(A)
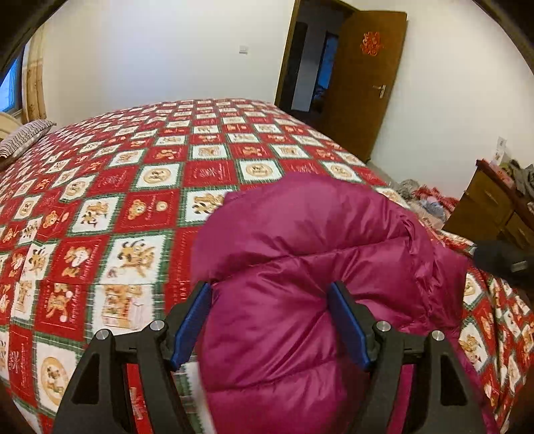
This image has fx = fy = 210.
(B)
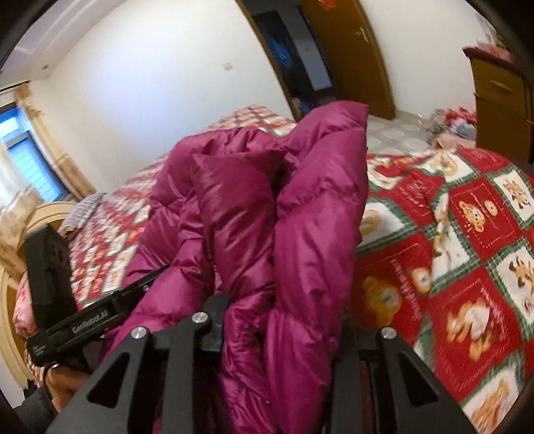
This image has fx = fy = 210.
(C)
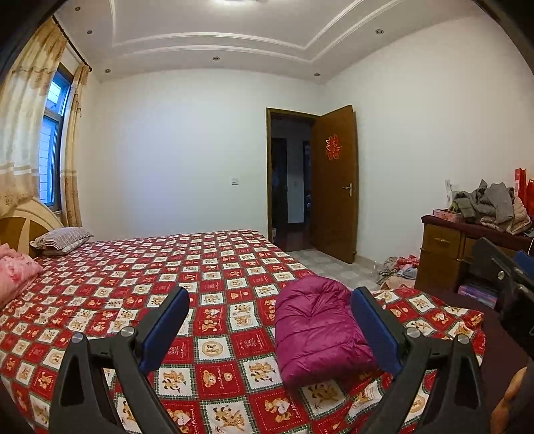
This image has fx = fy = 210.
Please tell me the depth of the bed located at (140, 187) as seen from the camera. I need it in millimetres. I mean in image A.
307

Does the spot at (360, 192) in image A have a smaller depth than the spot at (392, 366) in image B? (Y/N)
N

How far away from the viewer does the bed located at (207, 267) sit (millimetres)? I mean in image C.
927

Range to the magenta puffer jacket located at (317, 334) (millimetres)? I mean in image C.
362

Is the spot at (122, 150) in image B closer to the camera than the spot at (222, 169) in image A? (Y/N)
N

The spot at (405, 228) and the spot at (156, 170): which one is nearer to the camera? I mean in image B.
spot at (405, 228)

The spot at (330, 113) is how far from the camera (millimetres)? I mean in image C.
2442

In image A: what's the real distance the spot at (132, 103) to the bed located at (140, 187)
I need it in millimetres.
1811

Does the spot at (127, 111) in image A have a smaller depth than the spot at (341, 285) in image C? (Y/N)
N

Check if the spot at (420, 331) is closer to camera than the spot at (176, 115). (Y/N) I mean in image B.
Y

